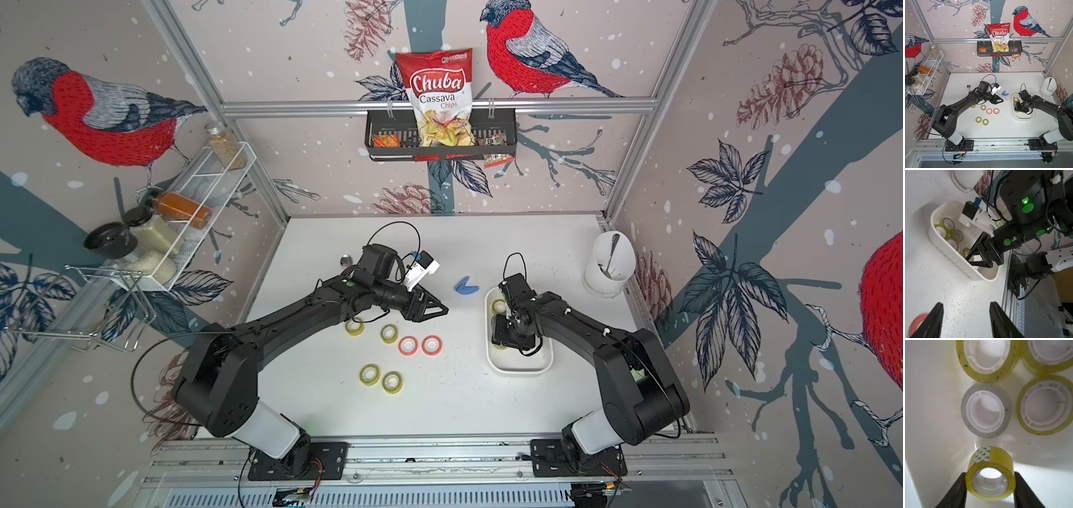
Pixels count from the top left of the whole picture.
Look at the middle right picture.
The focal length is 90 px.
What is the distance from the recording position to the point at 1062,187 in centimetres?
14.8

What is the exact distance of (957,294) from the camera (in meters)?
0.252

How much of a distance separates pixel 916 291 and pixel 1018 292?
0.404 metres

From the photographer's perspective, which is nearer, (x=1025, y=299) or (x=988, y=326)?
(x=988, y=326)

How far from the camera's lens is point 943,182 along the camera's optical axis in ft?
1.161

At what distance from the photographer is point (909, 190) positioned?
23.5 centimetres

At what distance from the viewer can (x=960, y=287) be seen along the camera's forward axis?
0.263 m

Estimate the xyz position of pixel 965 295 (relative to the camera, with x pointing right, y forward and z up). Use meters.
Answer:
(-0.069, 0.270, -0.114)

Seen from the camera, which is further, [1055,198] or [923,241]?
[923,241]

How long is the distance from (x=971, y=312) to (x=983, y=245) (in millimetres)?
185

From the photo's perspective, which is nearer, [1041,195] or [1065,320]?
[1041,195]

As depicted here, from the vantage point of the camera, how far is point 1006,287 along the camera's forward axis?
0.425 meters

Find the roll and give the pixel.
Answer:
[965, 252]

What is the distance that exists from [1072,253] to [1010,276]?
21.2 cm

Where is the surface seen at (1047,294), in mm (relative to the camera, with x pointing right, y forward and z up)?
(351, 699, -241)

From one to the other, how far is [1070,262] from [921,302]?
1.451ft

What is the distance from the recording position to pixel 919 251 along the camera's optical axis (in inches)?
8.19

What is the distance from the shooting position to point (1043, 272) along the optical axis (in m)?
0.406
